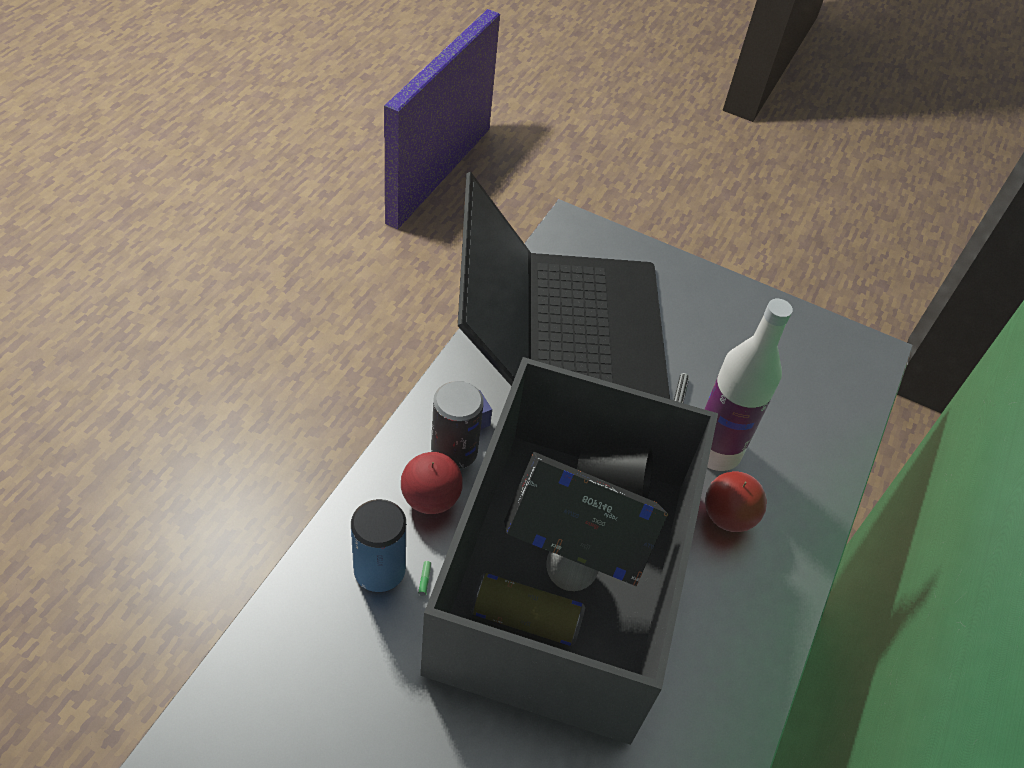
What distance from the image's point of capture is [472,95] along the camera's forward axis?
2.689m

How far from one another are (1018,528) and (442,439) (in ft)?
2.254

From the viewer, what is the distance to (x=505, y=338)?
1420 millimetres

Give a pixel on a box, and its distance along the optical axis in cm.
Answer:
[585,519], 115.2 cm

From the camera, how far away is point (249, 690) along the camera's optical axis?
1144 millimetres

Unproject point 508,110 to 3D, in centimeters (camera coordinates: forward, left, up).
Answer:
(299.0, 1.1, 83.2)

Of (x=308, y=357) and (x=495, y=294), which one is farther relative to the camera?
(x=308, y=357)

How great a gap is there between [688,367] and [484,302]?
35.0 cm

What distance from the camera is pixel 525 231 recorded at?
266.0cm

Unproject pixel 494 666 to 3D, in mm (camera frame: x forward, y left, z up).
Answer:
(1093, 19, -314)

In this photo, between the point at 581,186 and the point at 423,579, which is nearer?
the point at 423,579

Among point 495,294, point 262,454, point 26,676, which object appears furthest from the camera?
point 262,454

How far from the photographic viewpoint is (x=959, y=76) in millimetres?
3352

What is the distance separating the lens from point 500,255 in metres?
1.503

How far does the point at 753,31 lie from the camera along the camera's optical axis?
112.88 inches

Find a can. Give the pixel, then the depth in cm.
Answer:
(457, 422), 127.2 cm

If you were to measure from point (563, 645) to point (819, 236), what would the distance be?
189.4 centimetres

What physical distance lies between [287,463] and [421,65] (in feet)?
5.032

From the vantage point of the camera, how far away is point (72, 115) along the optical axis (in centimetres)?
278.2
